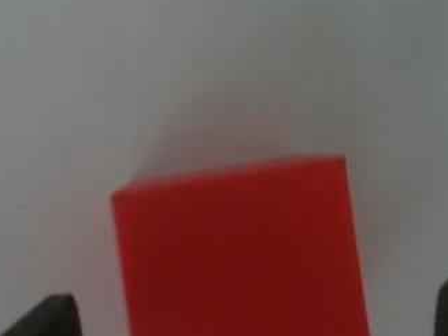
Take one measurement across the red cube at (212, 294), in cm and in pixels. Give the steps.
True size ~ 5.5 cm
Endpoints: (126, 307), (361, 274)
Size in the image = sqrt((361 - 126)**2 + (307 - 274)**2) = 237 px
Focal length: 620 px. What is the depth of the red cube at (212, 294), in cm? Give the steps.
Depth = focal length * true size / size in the image = 620 * 5.5 / 237 = 14.4 cm
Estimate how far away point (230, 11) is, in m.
0.180
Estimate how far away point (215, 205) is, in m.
0.140
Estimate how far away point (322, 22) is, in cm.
18.3
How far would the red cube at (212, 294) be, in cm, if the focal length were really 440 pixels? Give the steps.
Depth = focal length * true size / size in the image = 440 * 5.5 / 237 = 10.2 cm
